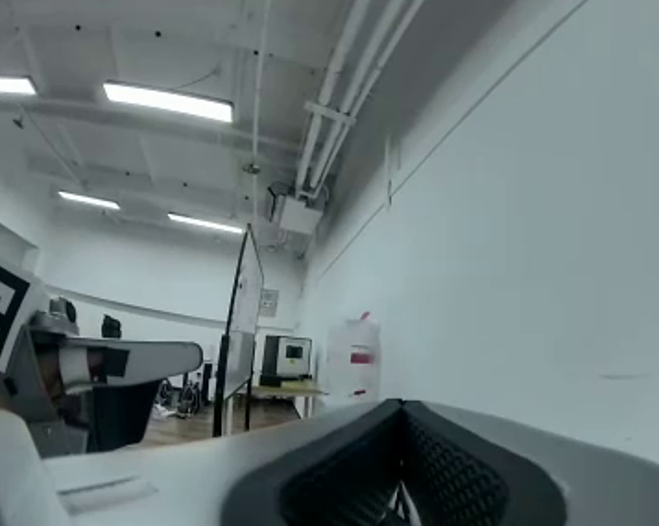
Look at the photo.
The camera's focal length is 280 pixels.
Q1. which is nearer, the surface at column 453, row 346 or the surface at column 146, row 242
Reply in plain English.
A1. The surface at column 453, row 346 sits closer.

Q2. what depth is the surface at column 543, row 327 at
(Unit: centimetres) Reply in plain English.
A2. I'd estimate 54.7 centimeters.

Q3. Work out how far the surface at column 159, row 299 is from the surface at column 556, row 218. (Unit: centimetres) Reply in plain English.
A3. Close to 560.2 centimeters.

